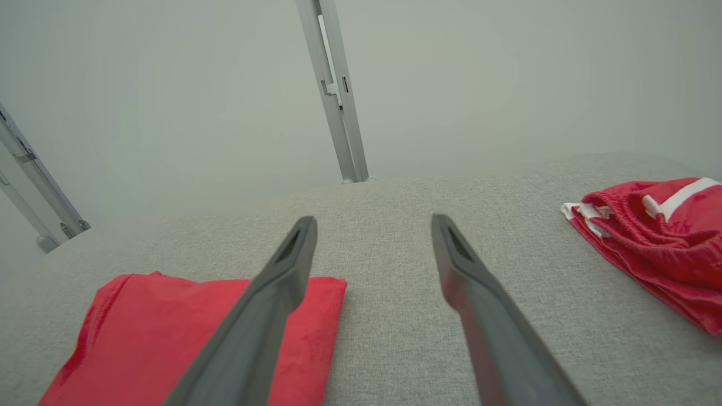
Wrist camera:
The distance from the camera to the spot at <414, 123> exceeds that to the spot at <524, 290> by 47.6 centimeters.
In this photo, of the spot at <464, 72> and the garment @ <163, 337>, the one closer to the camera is the garment @ <163, 337>.
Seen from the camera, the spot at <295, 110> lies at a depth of 73.2 centimeters.
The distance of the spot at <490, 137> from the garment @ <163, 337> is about 71.7 centimeters.
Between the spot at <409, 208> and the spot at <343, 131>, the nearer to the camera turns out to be the spot at <409, 208>.
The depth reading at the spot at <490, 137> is 69.5 centimeters.
